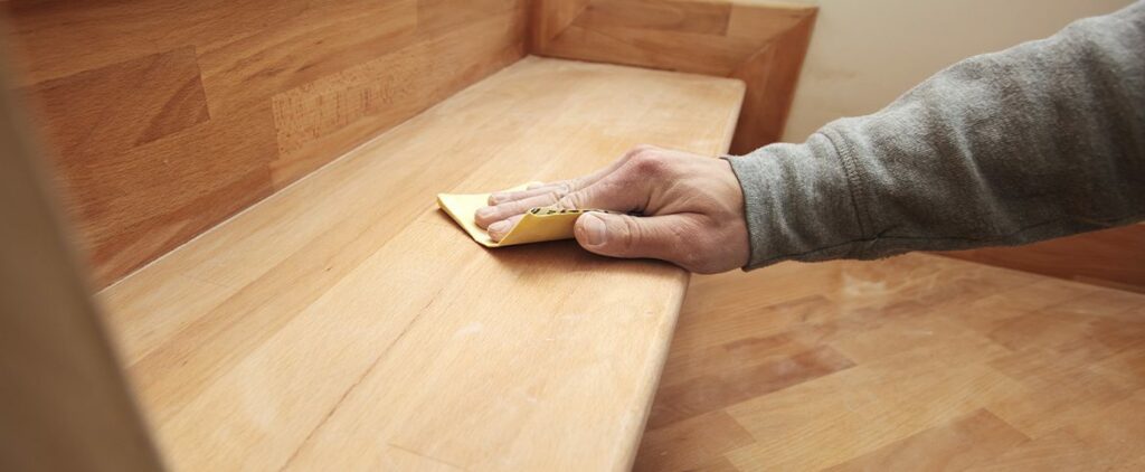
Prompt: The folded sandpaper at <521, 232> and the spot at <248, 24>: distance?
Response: About 23.1 centimeters.

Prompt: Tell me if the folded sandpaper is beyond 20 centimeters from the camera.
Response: yes

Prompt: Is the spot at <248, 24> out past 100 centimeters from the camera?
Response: no

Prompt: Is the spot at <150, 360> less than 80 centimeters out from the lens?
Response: yes

